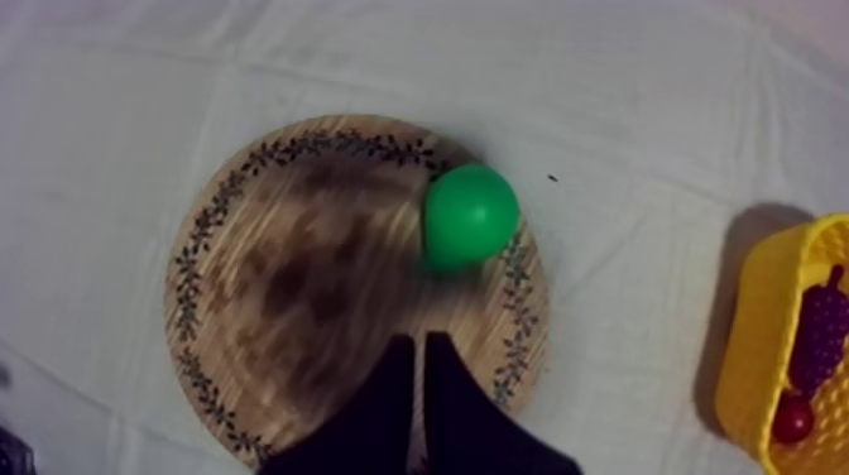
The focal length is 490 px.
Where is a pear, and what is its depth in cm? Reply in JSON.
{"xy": [469, 215], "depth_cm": 31.2}
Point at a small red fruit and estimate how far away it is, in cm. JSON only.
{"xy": [794, 418], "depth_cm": 34.4}
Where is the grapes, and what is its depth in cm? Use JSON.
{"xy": [821, 322], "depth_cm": 34.2}
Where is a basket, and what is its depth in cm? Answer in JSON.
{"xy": [771, 366], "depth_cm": 28.4}
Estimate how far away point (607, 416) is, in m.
0.370
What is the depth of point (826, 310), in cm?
34.1
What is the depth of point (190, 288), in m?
0.363
